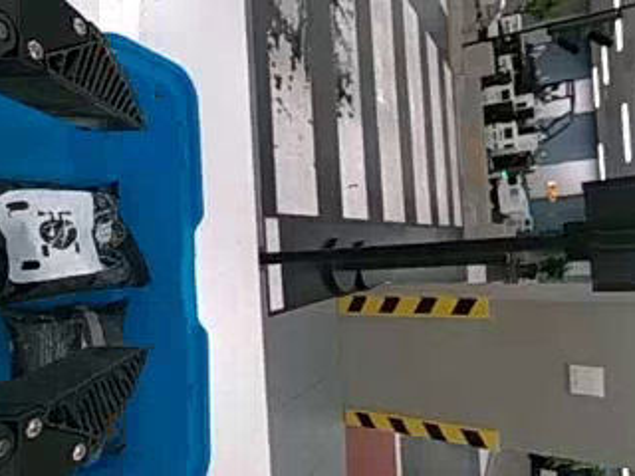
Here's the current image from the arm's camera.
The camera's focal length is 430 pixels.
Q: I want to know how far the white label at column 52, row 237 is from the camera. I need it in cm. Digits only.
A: 25.4
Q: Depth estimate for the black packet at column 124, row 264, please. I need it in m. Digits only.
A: 0.304
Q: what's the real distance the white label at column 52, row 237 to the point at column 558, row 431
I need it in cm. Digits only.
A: 224.5
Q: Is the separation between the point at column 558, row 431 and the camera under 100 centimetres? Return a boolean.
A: false
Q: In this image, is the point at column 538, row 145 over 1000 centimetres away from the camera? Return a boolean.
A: false
